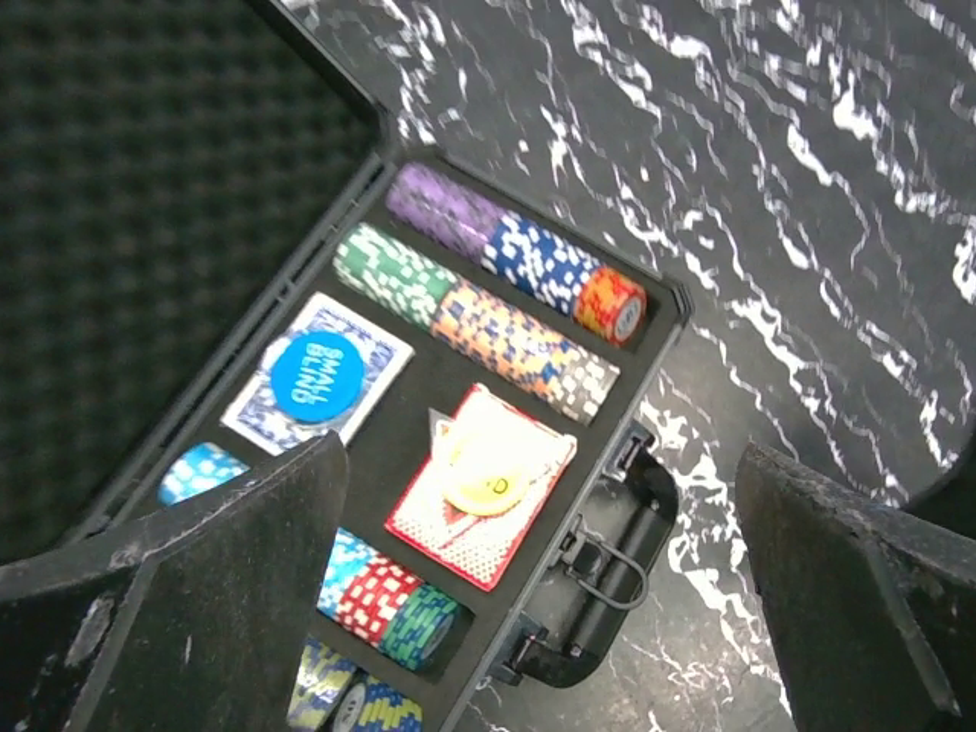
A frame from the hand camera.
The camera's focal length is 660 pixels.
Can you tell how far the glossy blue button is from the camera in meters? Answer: 0.349
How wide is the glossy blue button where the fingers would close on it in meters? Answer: 0.050
